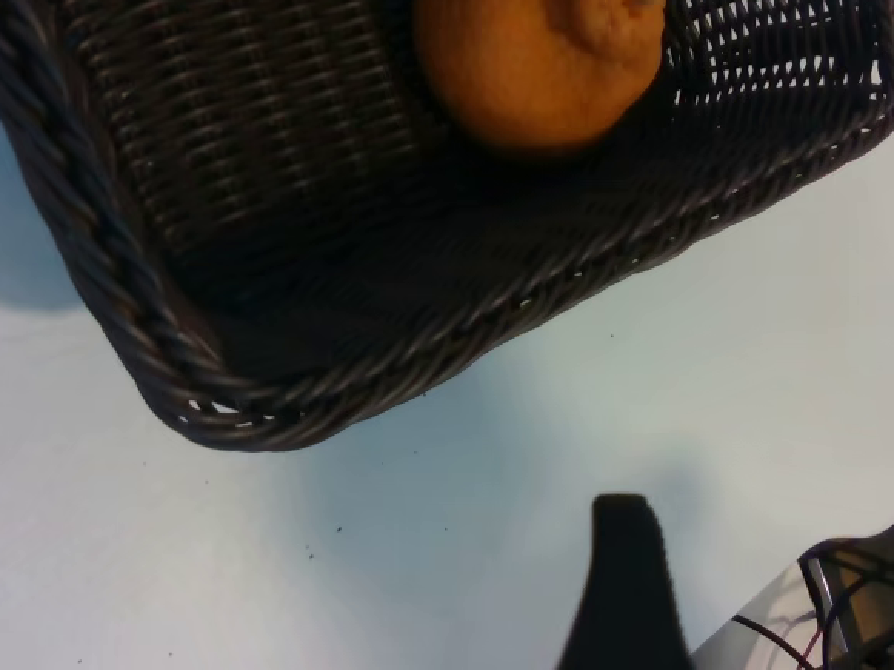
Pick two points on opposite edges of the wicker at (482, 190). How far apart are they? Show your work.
True size ≈ 19.7 cm
Edge pixels: (31, 190), (794, 190)
Apparent size = 794 - 31 = 763 px
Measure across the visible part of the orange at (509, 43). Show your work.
True size ≈ 7.2 cm
Edge pixels: (416, 43), (660, 43)
Apparent size = 660 - 416 = 244 px
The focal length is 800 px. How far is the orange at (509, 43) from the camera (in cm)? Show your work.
Distance = focal length * true size / apparent size = 800 * 7.2 / 244 = 23.6 cm
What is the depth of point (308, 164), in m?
0.238
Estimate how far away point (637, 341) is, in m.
0.314
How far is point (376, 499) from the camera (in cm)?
25.7
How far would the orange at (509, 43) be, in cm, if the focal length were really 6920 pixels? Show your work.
Distance = focal length * true size / apparent size = 6920 * 7.2 / 244 = 204.2 cm
